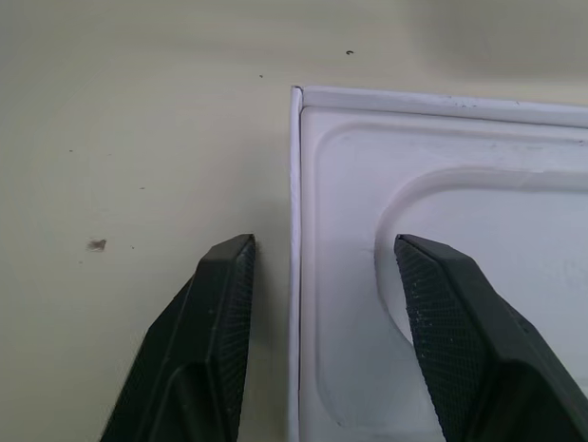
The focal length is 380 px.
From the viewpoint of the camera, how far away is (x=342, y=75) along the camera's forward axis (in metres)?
0.12

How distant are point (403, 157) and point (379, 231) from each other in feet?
0.08

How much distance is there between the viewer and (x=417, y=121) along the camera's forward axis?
0.378 feet

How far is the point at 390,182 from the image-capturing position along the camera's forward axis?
110 millimetres

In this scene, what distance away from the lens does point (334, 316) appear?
0.307ft

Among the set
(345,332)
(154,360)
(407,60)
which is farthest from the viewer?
(407,60)

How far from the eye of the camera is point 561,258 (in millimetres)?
112

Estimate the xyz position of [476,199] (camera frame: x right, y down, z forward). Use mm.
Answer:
(58, -7, 118)

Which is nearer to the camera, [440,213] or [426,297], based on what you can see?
[426,297]

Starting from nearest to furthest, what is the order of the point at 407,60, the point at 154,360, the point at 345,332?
the point at 154,360, the point at 345,332, the point at 407,60

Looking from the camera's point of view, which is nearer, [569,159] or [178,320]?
[178,320]

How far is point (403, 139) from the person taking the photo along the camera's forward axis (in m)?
0.11

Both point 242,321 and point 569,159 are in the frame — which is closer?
point 242,321

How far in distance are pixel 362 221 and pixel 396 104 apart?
3.8 cm

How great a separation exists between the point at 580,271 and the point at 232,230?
0.336 feet

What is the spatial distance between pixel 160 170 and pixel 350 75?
0.226 ft

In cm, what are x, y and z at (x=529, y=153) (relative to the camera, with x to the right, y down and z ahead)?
(7.3, -2.1, 11.6)

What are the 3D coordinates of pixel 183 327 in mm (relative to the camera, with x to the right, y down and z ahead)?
(-19, 18, 63)

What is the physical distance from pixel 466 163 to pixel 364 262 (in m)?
0.05

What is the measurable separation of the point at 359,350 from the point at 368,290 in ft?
0.05

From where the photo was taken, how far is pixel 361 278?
9.8 cm

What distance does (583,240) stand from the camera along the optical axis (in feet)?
0.37

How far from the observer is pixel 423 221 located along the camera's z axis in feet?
0.37
